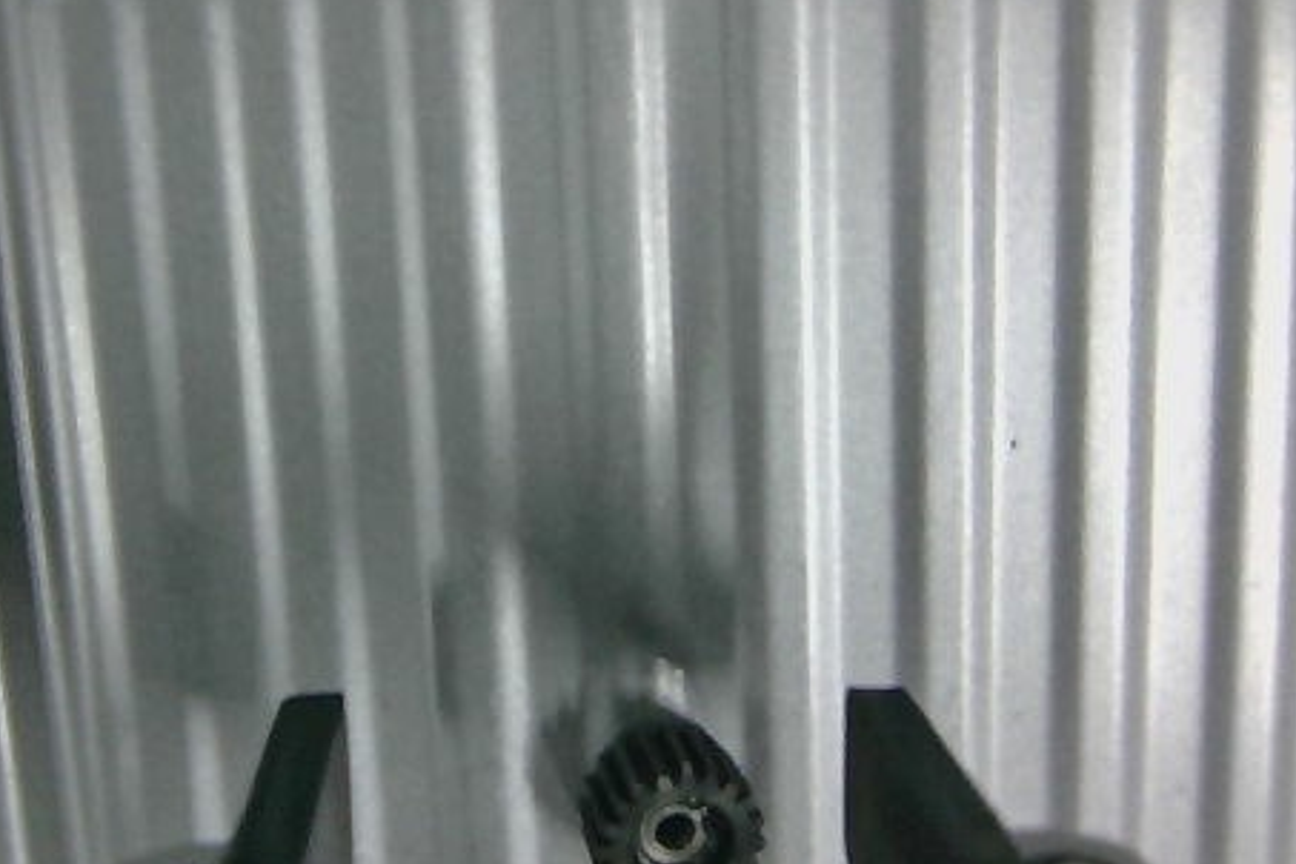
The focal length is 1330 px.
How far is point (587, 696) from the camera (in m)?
0.17
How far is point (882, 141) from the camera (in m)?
0.16
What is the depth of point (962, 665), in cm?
17.1
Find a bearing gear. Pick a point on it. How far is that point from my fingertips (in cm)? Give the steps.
Where the fingertips would meet: pixel (592, 759), depth: about 16.0 cm
Bearing gear: pixel (670, 816), depth: about 16.6 cm
Forward = object depth - fingertip depth = 16.6 - 16.0 = 0.6 cm
Right of the fingertips: about 1.0 cm
Down from the fingertips: about 0.9 cm
Total distance = sqrt(forward^2 + right^2 + down^2) = sqrt(0.6^2 + 1.0^2 + 0.9^2) = 1.5 cm
